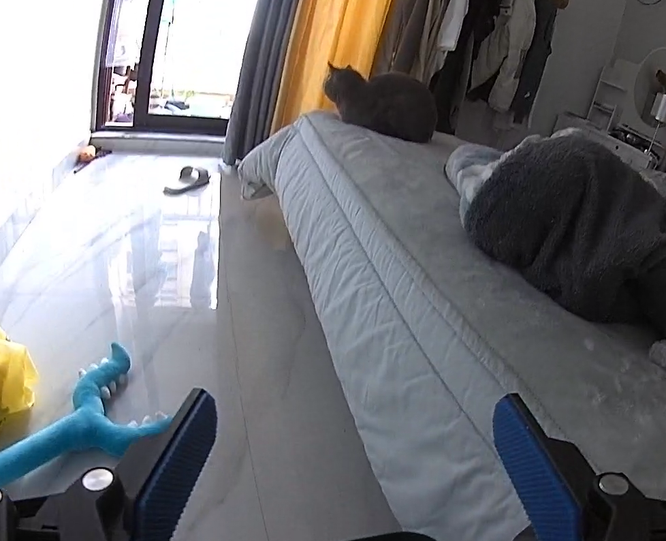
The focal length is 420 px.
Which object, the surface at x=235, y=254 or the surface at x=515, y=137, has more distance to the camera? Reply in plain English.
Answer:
Out of the surface at x=235, y=254 and the surface at x=515, y=137, the one further from the camera is the surface at x=515, y=137.
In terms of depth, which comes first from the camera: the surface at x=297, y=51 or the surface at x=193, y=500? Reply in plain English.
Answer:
Of the surface at x=297, y=51 and the surface at x=193, y=500, the one in front from the camera's view is the surface at x=193, y=500.
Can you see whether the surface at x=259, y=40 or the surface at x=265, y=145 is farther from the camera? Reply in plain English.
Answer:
Of the surface at x=259, y=40 and the surface at x=265, y=145, the camera is farther from the surface at x=259, y=40.
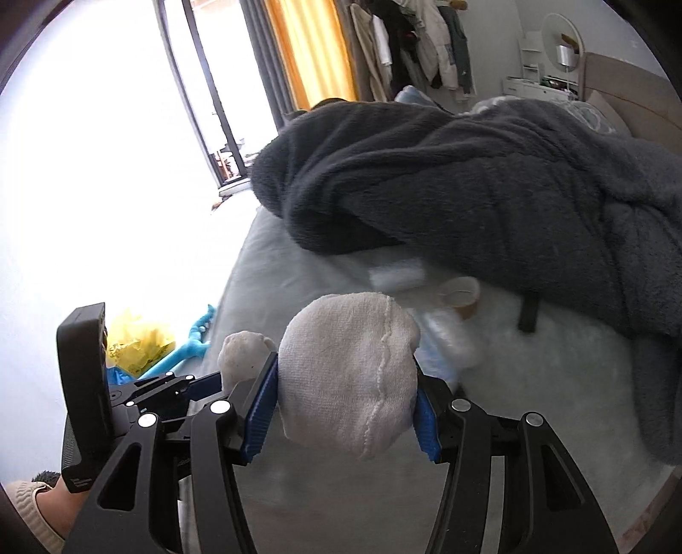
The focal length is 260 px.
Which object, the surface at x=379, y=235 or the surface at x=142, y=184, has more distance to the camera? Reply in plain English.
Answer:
Out of the surface at x=379, y=235 and the surface at x=142, y=184, the one further from the camera is the surface at x=142, y=184.
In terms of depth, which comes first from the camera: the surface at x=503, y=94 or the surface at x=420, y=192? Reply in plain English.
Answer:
Of the surface at x=503, y=94 and the surface at x=420, y=192, the one in front from the camera's view is the surface at x=420, y=192.
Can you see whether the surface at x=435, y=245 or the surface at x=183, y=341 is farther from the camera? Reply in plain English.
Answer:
Of the surface at x=435, y=245 and the surface at x=183, y=341, the camera is farther from the surface at x=183, y=341.
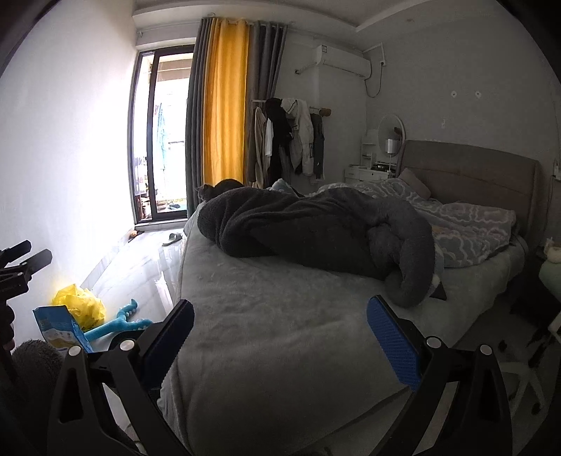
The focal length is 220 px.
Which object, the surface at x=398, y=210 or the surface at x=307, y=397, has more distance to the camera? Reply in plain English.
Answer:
Out of the surface at x=398, y=210 and the surface at x=307, y=397, the one further from the camera is the surface at x=398, y=210.
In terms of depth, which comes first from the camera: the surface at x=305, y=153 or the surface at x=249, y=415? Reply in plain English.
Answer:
Of the surface at x=305, y=153 and the surface at x=249, y=415, the one in front from the camera's view is the surface at x=249, y=415.
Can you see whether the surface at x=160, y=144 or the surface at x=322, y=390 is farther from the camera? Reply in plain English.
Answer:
Of the surface at x=160, y=144 and the surface at x=322, y=390, the camera is farther from the surface at x=160, y=144.
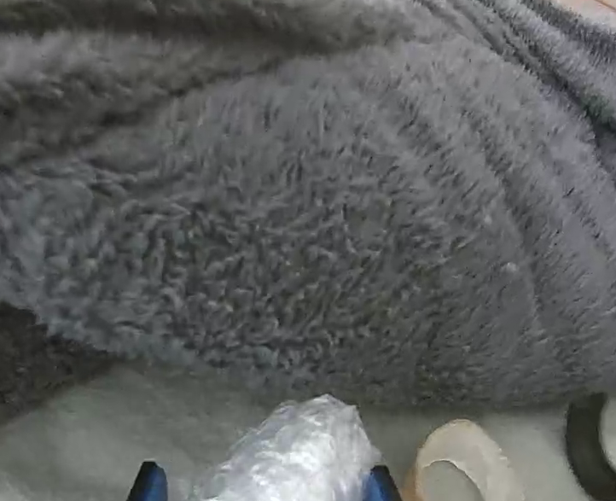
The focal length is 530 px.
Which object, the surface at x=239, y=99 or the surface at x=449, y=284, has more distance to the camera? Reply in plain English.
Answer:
Out of the surface at x=239, y=99 and the surface at x=449, y=284, the one further from the camera is the surface at x=449, y=284.
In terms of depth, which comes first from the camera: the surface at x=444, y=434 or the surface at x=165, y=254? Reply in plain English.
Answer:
Of the surface at x=444, y=434 and the surface at x=165, y=254, the one in front from the camera's view is the surface at x=165, y=254.
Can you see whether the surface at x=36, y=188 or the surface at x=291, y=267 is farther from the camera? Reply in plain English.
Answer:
Of the surface at x=36, y=188 and the surface at x=291, y=267, the camera is farther from the surface at x=291, y=267.
